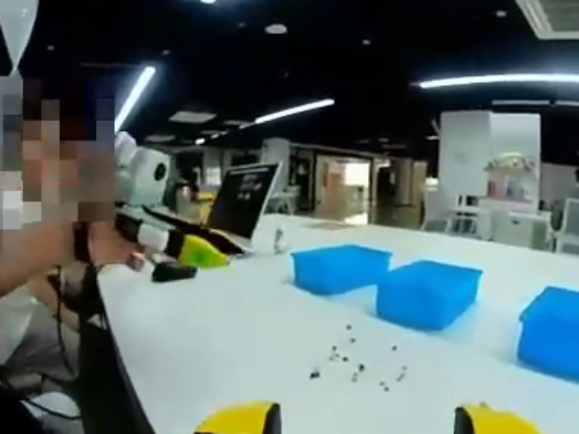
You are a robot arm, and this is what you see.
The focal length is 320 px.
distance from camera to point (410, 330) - 374 millimeters
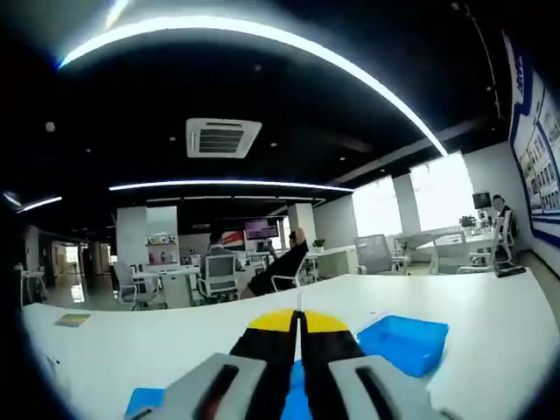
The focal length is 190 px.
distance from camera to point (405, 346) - 274 millimeters
